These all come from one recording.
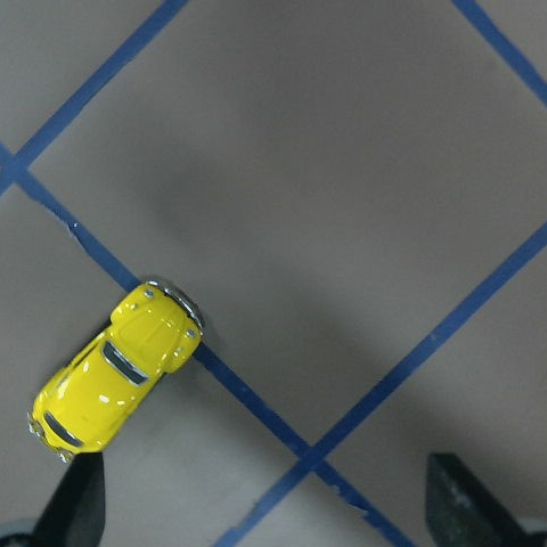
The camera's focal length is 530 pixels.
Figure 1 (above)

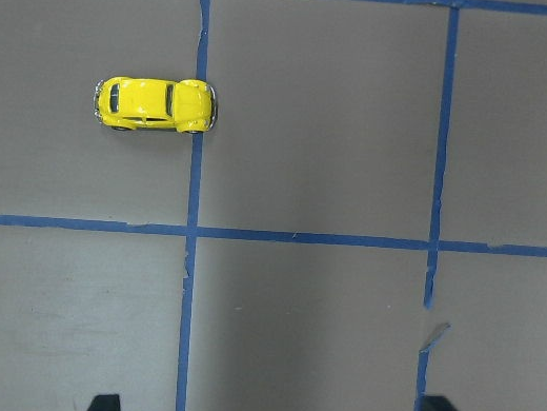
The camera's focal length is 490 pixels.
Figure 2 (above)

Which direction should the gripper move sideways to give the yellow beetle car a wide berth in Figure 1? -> Right
